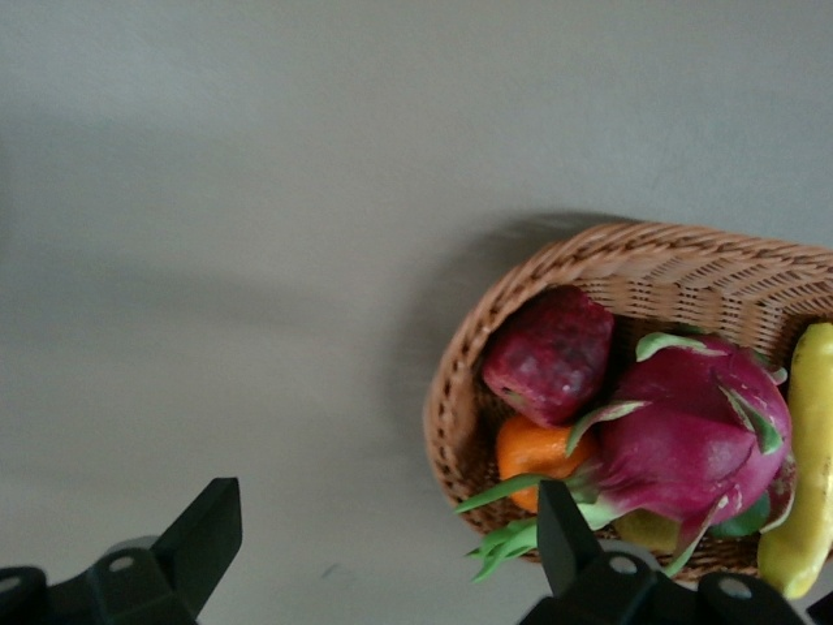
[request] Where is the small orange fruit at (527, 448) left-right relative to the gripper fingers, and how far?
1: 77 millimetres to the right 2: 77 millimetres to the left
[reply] 1
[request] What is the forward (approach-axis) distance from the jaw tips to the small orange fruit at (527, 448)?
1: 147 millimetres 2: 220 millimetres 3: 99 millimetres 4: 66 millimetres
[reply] 1
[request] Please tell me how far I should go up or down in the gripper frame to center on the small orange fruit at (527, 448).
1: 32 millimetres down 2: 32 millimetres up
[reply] 1
